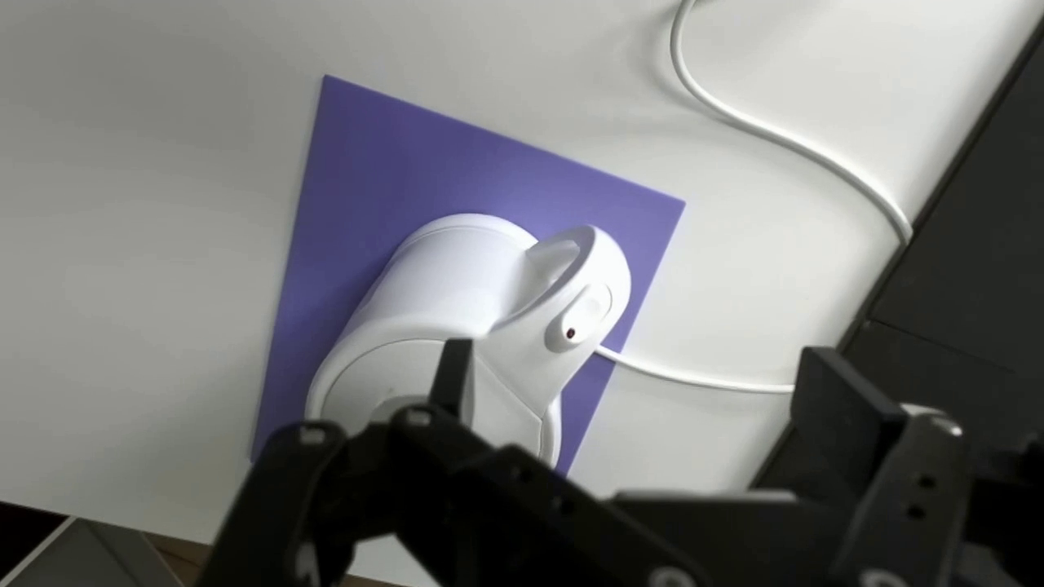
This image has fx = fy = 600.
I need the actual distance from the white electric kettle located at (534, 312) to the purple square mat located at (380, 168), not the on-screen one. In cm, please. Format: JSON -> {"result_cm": 20.4}
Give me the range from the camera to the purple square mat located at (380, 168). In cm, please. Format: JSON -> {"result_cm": 41.4}
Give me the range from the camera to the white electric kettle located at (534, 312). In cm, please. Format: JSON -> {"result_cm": 26.6}
